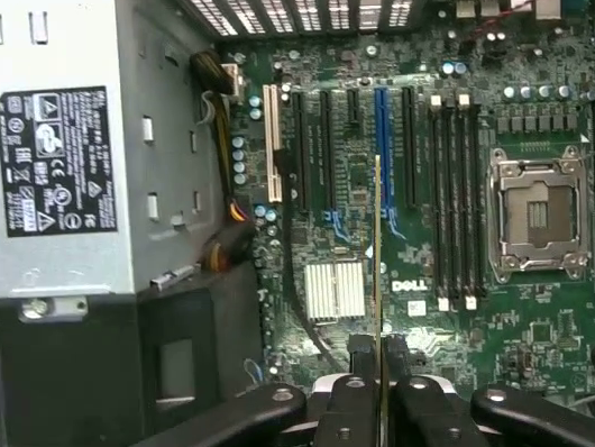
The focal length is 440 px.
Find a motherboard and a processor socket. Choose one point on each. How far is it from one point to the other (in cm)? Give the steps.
Motherboard: at (504, 127), depth: about 33.0 cm
Processor socket: at (537, 195), depth: about 33.5 cm
Gap across the image: about 5.8 cm
Depth gap = 33.5 - 33.0 = 0.5 cm
Distance = sqrt(gap across the image^2 + depth gap^2) = sqrt(5.8^2 + 0.5^2) = 5.8 cm
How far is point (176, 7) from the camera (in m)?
0.261
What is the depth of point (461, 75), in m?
0.335
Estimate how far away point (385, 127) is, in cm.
32.7
